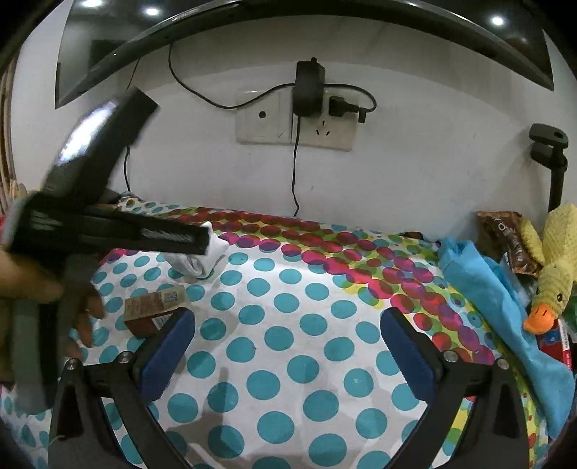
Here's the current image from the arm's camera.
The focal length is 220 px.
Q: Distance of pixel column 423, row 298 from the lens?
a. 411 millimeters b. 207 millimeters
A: b
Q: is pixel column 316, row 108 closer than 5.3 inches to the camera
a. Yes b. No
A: b
